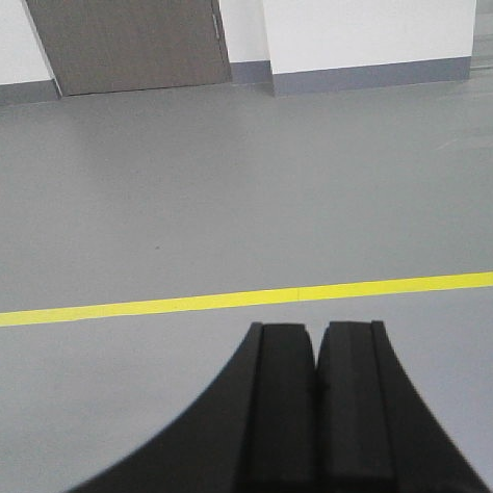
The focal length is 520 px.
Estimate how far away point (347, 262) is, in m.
1.536
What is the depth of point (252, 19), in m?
2.680
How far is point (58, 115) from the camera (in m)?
2.767
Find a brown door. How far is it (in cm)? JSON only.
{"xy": [127, 42], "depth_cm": 277.4}
